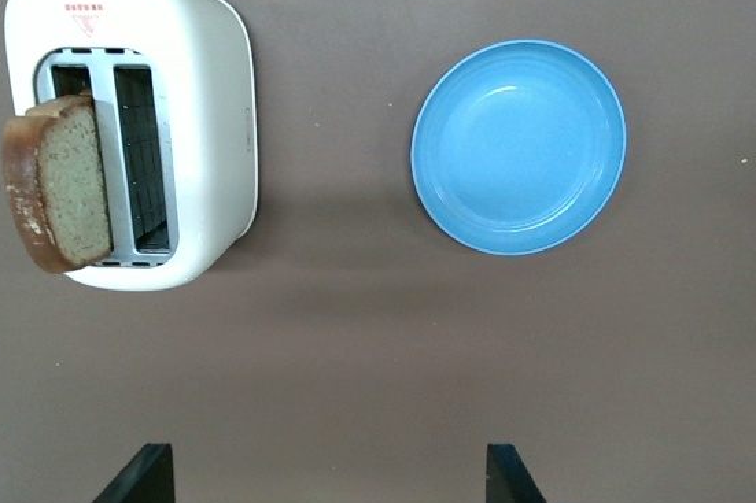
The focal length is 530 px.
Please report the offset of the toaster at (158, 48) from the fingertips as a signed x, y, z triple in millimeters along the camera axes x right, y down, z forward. (-123, -194, 175)
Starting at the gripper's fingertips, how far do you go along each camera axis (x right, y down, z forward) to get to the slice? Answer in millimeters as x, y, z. (-174, -107, 148)
